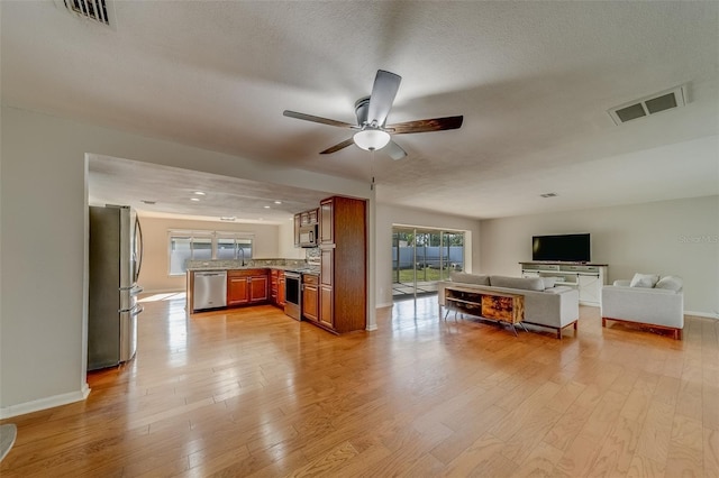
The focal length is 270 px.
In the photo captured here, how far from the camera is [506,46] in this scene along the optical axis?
59.1 inches

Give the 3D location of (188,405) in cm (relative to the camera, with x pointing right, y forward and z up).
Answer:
(-144, 228, -141)

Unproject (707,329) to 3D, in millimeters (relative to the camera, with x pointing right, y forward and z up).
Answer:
(5771, 4492, -1501)

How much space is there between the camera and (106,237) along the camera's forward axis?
2.96 metres

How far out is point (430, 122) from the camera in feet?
5.97

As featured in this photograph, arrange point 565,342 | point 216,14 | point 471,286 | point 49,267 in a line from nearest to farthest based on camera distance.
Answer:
1. point 216,14
2. point 49,267
3. point 565,342
4. point 471,286

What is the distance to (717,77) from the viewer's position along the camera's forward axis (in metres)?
1.77

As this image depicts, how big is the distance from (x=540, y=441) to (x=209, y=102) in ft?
11.1

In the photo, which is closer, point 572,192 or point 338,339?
point 338,339

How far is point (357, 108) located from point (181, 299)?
714 cm

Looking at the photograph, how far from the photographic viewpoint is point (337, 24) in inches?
53.4

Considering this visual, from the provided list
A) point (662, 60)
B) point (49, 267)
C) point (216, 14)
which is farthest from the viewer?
point (49, 267)

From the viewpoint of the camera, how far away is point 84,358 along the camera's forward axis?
243 cm

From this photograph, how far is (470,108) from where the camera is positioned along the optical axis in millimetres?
2135

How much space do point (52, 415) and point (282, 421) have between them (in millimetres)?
1819

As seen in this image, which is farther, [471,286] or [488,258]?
[488,258]

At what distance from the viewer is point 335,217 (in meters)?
4.25

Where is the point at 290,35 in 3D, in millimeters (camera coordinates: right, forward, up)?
(-363, 1424, 1073)

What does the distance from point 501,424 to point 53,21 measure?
11.9 ft

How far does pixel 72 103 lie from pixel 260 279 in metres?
4.82

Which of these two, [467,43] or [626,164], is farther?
[626,164]

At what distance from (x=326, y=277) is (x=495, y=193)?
3.62 m

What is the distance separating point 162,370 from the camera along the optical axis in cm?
295
